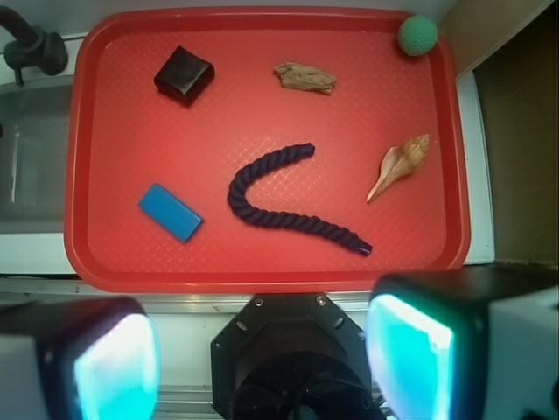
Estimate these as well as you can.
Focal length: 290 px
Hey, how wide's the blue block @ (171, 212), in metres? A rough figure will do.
about 0.03 metres
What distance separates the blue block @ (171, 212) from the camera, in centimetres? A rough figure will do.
about 28 centimetres
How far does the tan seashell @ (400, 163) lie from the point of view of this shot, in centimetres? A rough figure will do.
about 28 centimetres
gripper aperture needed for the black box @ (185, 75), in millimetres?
about 44 millimetres
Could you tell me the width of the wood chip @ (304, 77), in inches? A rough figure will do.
about 1 inch
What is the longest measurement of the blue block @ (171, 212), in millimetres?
about 60 millimetres
